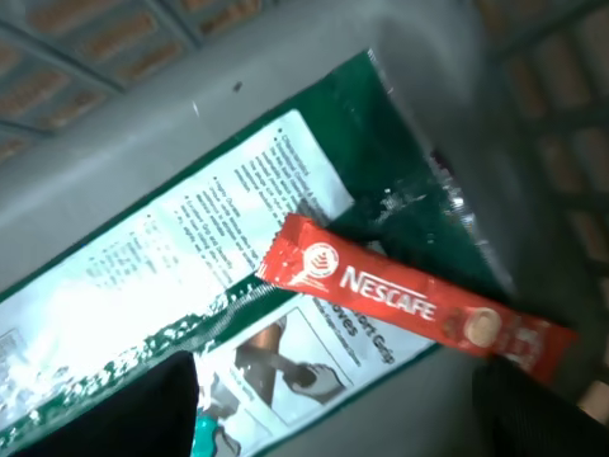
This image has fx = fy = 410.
The camera sees pixel (x=458, y=432) at a depth of 20.1 cm.
The straight-line distance between pixel (x=176, y=236) and pixel (x=603, y=349) is 20.8 cm.
Pixel (x=145, y=217) lies at roughly 19.1 cm from the camera.
From where the picture was taken, pixel (x=155, y=197) is about 19.0 cm away.
The camera is separated from pixel (x=503, y=323) by 19.0 cm.
The real-world distance between pixel (x=155, y=197) and pixel (x=145, y=217) is approximately 1.0 cm.
The distance between the lens and pixel (x=603, y=349) is 18.7 cm.
